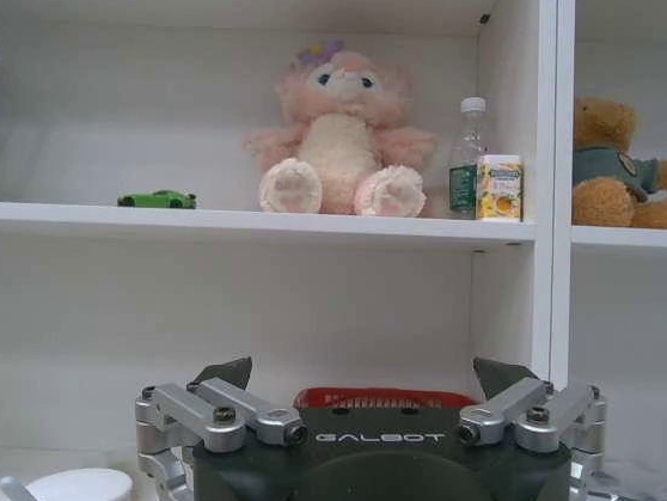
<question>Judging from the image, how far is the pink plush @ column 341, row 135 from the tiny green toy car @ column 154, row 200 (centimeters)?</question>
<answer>Around 24.0 centimeters</answer>
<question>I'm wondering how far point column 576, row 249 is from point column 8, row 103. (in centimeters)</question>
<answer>Around 85.6 centimeters</answer>
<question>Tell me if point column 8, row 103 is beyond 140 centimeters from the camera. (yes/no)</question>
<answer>No</answer>
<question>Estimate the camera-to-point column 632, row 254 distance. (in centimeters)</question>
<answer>Around 57.6 centimeters</answer>
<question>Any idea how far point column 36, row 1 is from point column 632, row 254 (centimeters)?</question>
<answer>Around 90.0 centimeters</answer>
